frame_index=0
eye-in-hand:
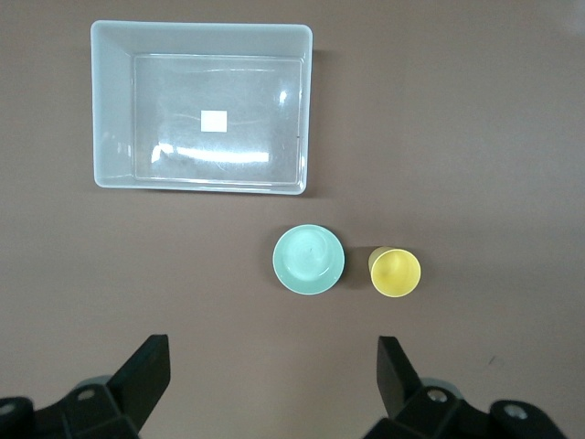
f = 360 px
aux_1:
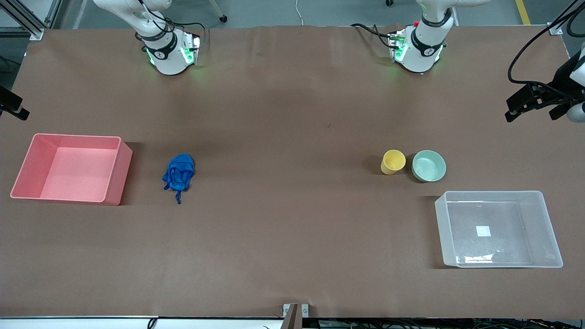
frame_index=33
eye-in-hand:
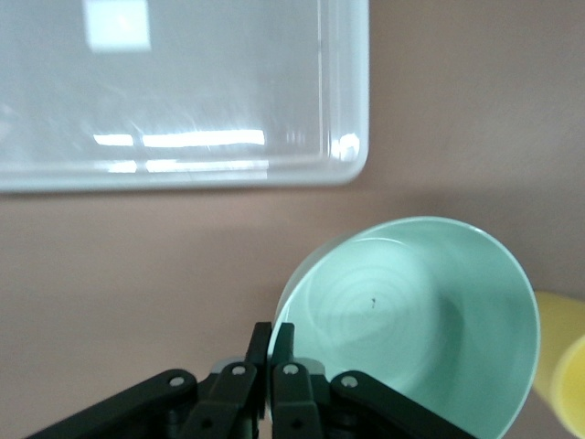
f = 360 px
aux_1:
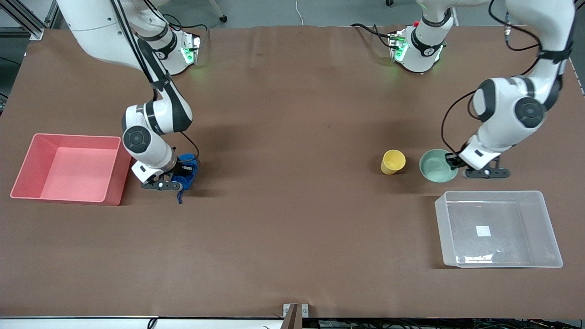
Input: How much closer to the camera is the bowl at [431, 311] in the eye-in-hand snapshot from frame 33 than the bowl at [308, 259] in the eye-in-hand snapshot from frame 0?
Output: 17.2 inches
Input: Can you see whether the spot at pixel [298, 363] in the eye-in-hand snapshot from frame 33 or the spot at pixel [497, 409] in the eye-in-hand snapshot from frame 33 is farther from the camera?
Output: the spot at pixel [497, 409] in the eye-in-hand snapshot from frame 33
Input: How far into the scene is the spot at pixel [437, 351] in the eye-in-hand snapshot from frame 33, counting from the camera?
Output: 7.4 inches
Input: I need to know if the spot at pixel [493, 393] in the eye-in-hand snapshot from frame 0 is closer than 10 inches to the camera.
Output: no
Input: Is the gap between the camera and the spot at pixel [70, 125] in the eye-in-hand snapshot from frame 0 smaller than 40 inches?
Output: yes
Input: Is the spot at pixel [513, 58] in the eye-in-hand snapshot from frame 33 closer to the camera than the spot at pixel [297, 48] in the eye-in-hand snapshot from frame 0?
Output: yes
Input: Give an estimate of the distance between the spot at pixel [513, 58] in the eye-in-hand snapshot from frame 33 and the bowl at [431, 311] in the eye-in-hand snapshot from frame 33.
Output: 7.8 inches
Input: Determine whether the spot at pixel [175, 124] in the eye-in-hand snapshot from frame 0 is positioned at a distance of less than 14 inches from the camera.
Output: no
